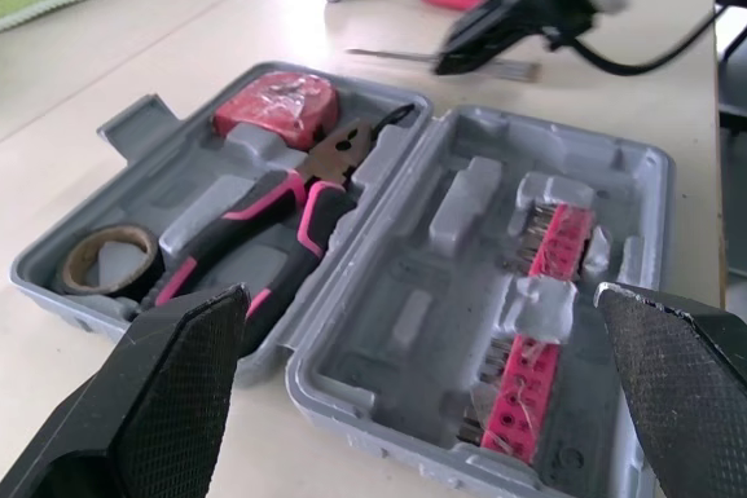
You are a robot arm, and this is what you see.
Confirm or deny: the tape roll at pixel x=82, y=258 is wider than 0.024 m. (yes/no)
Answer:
Yes.
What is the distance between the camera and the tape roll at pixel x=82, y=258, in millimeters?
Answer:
222 mm.
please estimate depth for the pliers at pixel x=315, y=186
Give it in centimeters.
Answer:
24.3 cm.
